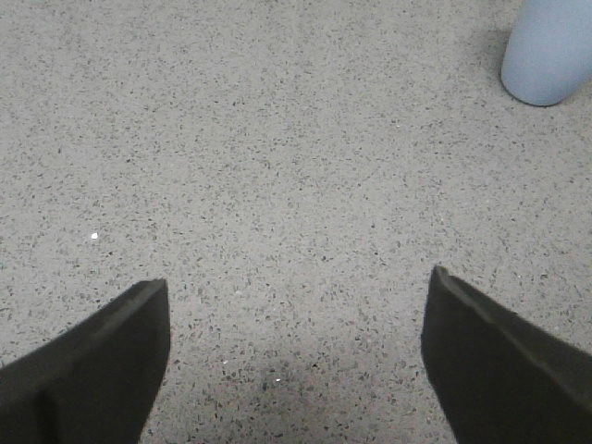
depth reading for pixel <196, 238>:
287 mm
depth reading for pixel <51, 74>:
351 mm
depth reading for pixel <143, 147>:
321 mm
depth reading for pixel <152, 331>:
105 mm
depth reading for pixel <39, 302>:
262 mm
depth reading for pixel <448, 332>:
105 mm
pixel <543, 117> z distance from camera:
357 mm
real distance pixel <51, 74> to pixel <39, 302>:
184 mm
